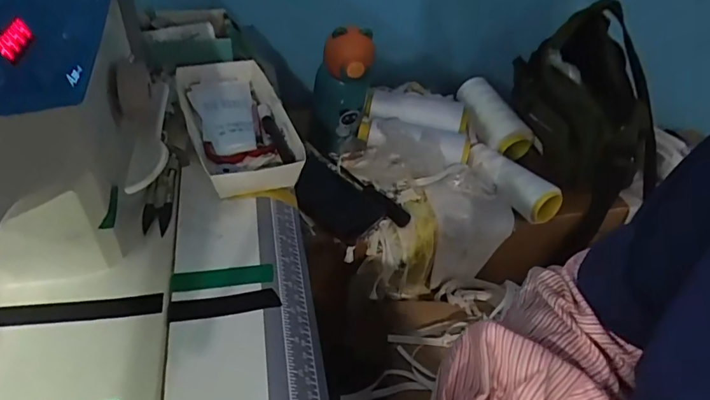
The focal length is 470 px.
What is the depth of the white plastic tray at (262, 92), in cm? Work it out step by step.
Opposite edges: (215, 63), (266, 191)
True size ≈ 14.2 cm
Size in the image = √((266 - 215)² + (191 - 63)²) = 138 px
Distance = focal length × true size / size in the image = 470 × 14.2 / 138 = 48.4 cm
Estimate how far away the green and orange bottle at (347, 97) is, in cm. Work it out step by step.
Opposite edges: (351, 25), (328, 153)
True size ≈ 20.1 cm
Size in the image = √((351 - 328)² + (153 - 25)²) = 130 px
Distance = focal length × true size / size in the image = 470 × 20.1 / 130 = 72.7 cm
